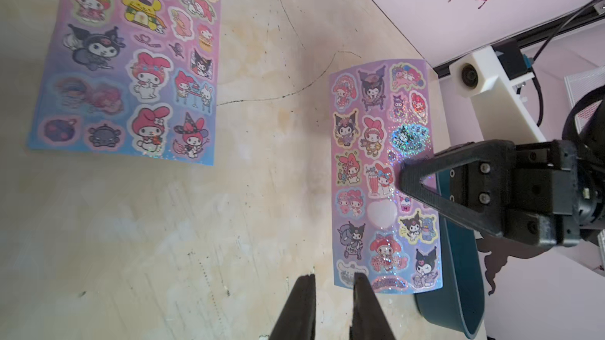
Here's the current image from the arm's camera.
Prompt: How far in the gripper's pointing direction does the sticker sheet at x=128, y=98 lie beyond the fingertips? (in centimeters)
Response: roughly 7.9 cm

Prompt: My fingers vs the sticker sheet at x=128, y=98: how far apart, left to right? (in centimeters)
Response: left by 11.4 cm

